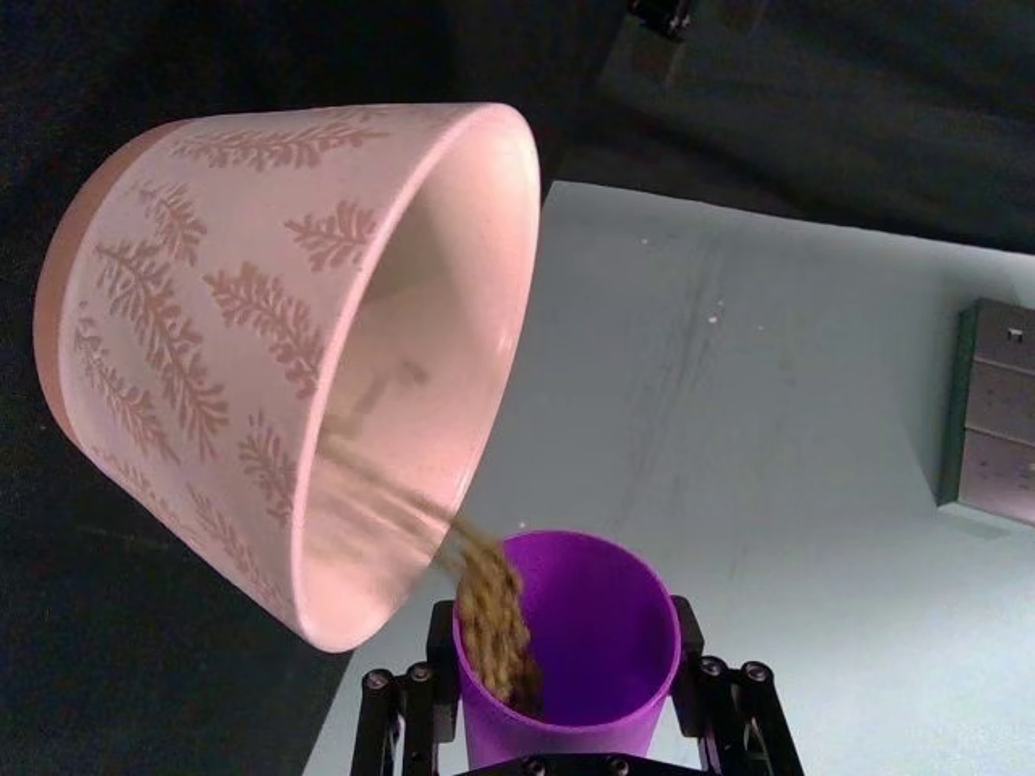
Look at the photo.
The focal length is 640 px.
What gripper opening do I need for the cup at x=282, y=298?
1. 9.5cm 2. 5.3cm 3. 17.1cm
1
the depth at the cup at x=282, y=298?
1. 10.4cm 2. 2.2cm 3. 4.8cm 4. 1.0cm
1
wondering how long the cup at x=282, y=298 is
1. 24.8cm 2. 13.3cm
2
